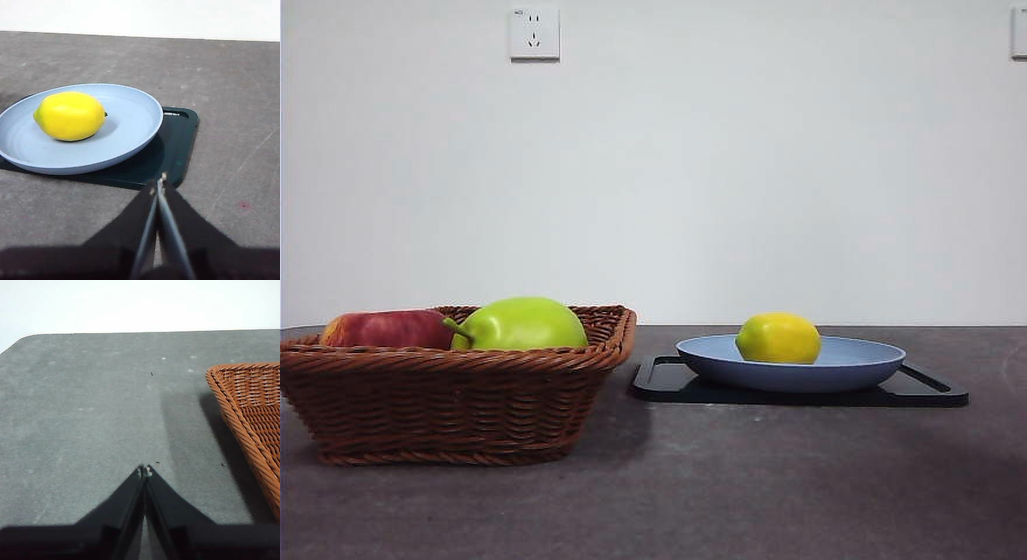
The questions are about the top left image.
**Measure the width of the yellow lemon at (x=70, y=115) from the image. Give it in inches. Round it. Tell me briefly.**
That'd be about 2 inches.

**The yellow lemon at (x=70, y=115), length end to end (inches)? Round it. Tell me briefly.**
3 inches.

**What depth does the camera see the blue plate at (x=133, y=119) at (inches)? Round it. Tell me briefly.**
16 inches or so.

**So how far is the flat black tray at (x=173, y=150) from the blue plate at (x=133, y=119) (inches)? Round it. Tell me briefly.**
It's about 3 inches.

